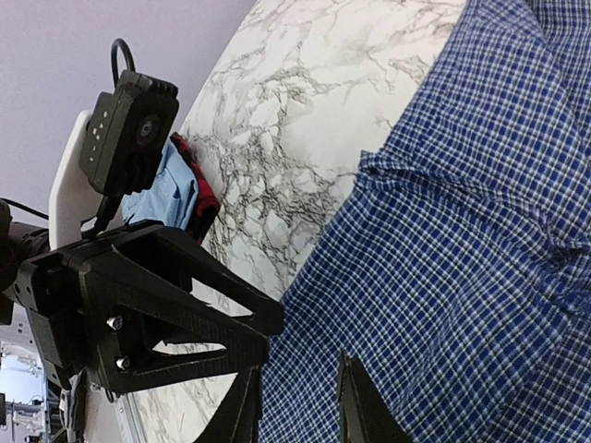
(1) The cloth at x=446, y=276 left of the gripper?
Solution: no
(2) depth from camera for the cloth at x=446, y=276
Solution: 139 mm
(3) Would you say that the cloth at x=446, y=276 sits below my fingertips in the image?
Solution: no
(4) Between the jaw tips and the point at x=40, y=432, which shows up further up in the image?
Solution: the jaw tips
